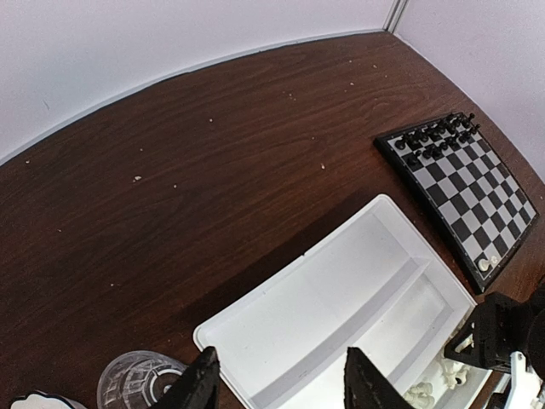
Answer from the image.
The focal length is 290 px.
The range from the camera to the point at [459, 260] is 35 centimeters.
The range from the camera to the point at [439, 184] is 39 centimeters.
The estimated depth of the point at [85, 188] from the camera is 32 centimeters.
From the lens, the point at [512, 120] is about 53 centimeters away.
